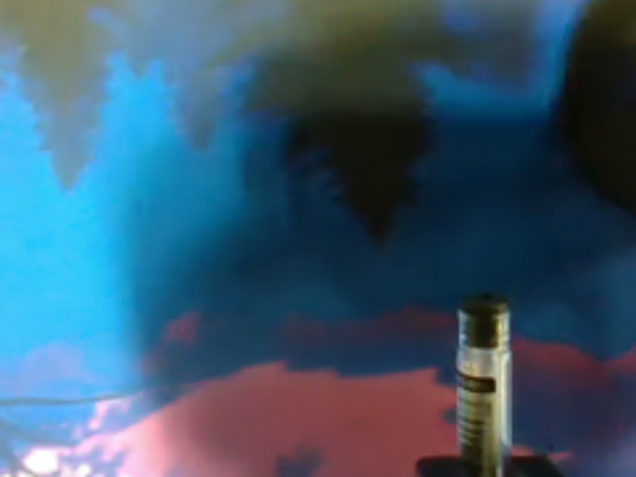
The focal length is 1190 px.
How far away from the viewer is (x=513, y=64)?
0.334 metres

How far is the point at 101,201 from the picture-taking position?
1.114 ft

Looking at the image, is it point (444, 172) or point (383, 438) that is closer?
point (444, 172)

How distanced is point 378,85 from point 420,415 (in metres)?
0.101

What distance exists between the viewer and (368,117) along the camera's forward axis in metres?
0.336

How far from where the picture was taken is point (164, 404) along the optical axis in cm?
35.8

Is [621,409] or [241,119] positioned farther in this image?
[621,409]

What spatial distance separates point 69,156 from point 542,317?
0.146 meters

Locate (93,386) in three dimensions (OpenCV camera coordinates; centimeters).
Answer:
(-6.7, 4.4, 35.6)

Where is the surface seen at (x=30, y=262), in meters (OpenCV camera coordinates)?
(-0.083, 0.007, 0.344)

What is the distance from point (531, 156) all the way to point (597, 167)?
0.019 meters

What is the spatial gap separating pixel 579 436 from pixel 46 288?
166 millimetres

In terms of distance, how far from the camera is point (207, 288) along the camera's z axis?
13.71 inches

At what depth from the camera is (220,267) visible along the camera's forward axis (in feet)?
1.137

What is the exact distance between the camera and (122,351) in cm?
35.3

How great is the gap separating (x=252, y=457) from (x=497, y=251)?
0.097 metres

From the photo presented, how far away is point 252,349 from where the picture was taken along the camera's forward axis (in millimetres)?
354

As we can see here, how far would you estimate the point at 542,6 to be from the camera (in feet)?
1.081

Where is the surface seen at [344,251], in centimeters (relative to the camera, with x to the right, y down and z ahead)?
(0.8, 0.4, 34.7)

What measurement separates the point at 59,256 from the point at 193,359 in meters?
0.050
